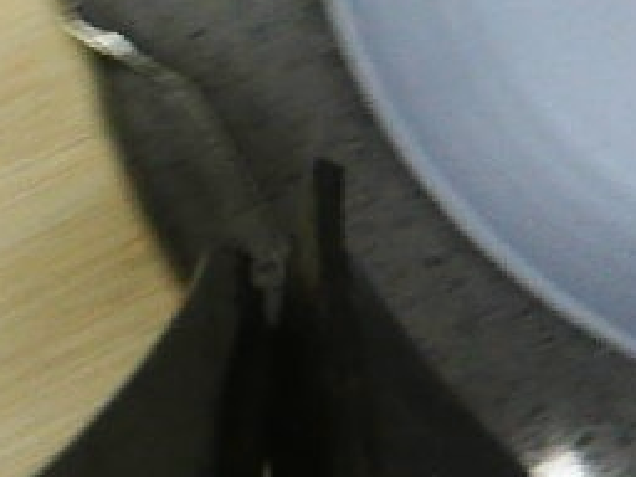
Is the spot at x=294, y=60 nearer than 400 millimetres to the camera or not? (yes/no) yes
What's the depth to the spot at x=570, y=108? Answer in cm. That's 27.6 centimetres.
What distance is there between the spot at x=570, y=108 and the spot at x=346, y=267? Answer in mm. Close to 174 millimetres.
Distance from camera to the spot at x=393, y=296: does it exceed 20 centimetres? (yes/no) yes
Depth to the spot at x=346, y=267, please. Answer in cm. Depth: 11.3 centimetres.
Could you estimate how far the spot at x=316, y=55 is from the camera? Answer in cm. The spot at x=316, y=55 sits about 28.1 centimetres away.
